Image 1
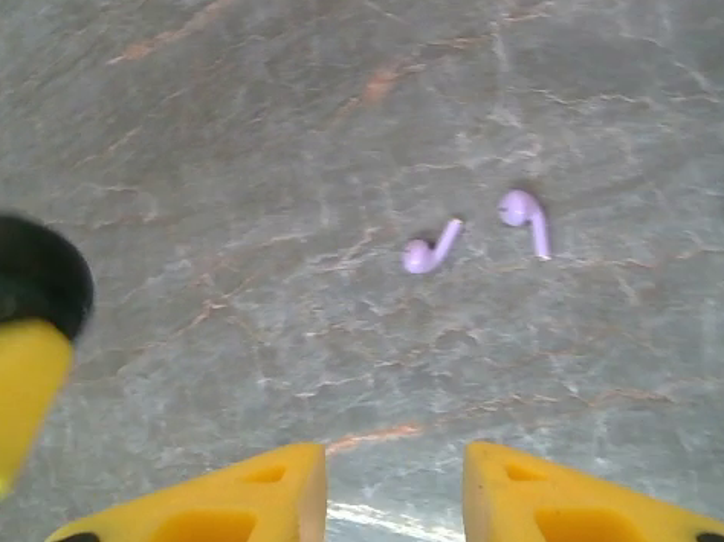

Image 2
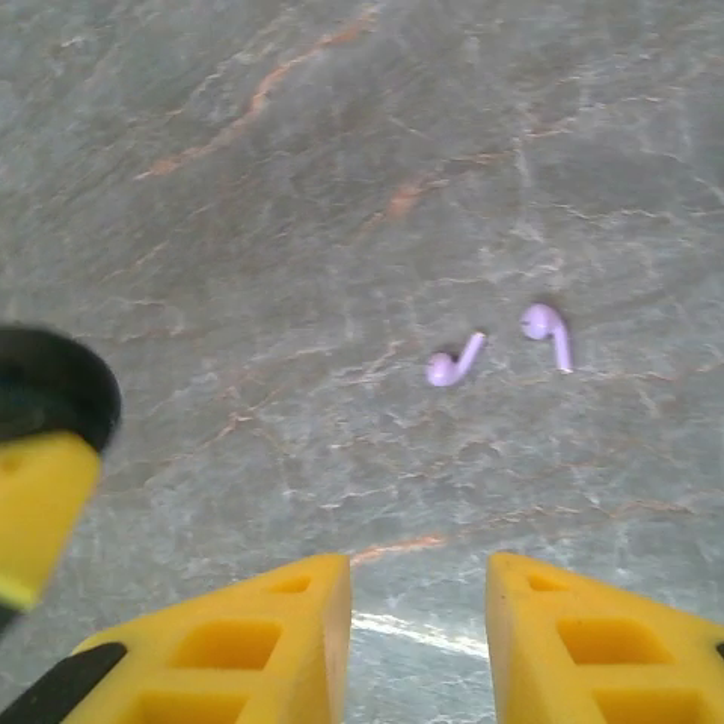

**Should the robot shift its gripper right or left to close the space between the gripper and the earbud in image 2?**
right

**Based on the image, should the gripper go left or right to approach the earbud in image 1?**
right

